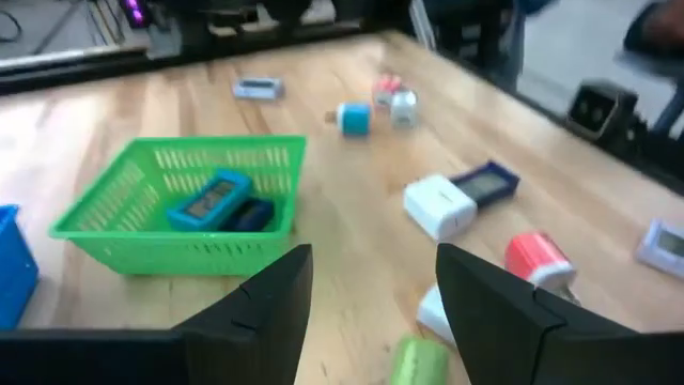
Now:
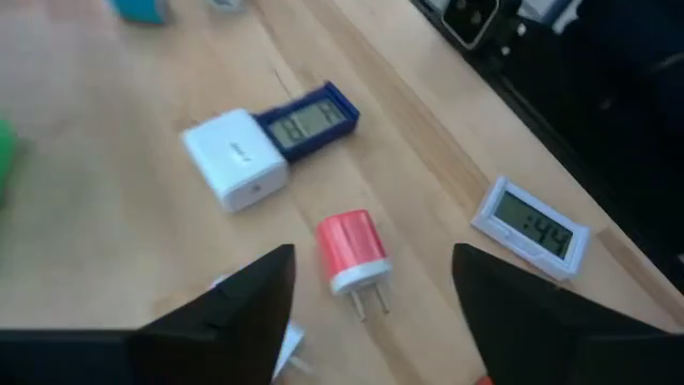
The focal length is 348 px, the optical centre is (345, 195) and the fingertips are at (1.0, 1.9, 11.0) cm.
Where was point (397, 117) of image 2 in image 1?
[546, 184]
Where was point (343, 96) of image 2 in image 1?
[503, 168]
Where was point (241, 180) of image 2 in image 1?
[449, 213]
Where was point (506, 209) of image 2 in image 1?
[667, 243]
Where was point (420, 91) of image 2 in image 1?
[561, 167]
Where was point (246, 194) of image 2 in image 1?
[451, 225]
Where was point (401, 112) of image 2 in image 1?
[549, 181]
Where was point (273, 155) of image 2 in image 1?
[467, 198]
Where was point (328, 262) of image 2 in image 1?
[522, 267]
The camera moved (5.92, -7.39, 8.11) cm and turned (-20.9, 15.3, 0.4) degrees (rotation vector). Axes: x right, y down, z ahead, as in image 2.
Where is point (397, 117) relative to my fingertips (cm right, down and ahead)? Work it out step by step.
In image 1: (546, 184)
Lens distortion: small
Corrected for the turn = (546, 184) rotated by (20.9, -15.3, -0.4) degrees = (445, 56)
Parallax in y = 56 - 117 = -61 px
Pixels from centre = 56 - 195 = -139 px
Depth = (focal length × move down - pixels from centre × move ahead) / parallax = (348 × (-7.39) - (-139) × 8.11) / (-61) = (-2571.72 - (-1127.29)) / (-61) = -1444.43 / (-61) = 23.7 cm
Right of the camera = (x - centre x) × depth / focal length = (397 - 345) × 23.7 / 348 = 3.5 cm
Down from the camera = (y - centre y) × depth / focal length = (117 - 195) × 23.7 / 348 = -5.3 cm
Offset = (right, down, depth) - fingertips = (3.5, -5.3, 23.7) - (1.0, 1.9, 11.0) = (2.5, -7.2, 12.7) cm
Between the fingers? no
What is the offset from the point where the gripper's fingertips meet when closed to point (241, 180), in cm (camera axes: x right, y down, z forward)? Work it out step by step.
In image 1: (449, 213)
Lens distortion: small
Corrected for the turn = (449, 213) rotated by (20.9, -15.3, -0.4) degrees = (354, 83)
Parallax in x = 354 - 241 = 113 px
Pixels from centre = 354 - 345 = 9 px
Depth = (focal length × move right - pixels from centre × move ahead) / parallax = (348 × 5.92 - 9 × 8.11) / 113 = (2060.16 - 72.99) / 113 = 1987.17 / 113 = 17.6 cm
Right of the camera = (x - centre x) × depth / focal length = (241 - 345) × 17.6 / 348 = -5.3 cm
Down from the camera = (y - centre y) × depth / focal length = (180 - 195) × 17.6 / 348 = -0.8 cm
Offset = (right, down, depth) - fingertips = (-5.3, -0.8, 17.6) - (1.0, 1.9, 11.0) = (-6.3, -2.7, 6.6) cm
Between the fingers? no
